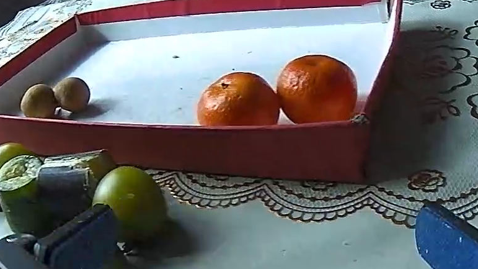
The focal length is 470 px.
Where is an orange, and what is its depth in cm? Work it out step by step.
Pixel: (318, 88)
Endpoints: (276, 90), (356, 86)
Size in the image = sqrt((356 - 276)**2 + (90 - 86)**2) = 80 px
True size ~ 4.2 cm
Distance = focal length * true size / size in the image = 470 * 4.2 / 80 = 24.7 cm
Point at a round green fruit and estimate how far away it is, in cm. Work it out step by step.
Pixel: (128, 189)
Endpoints: (109, 171), (155, 236)
Size in the image = sqrt((155 - 109)**2 + (236 - 171)**2) = 80 px
True size ~ 3.6 cm
Distance = focal length * true size / size in the image = 470 * 3.6 / 80 = 21.1 cm
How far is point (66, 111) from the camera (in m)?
0.332
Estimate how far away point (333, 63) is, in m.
0.247
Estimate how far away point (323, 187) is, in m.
0.216
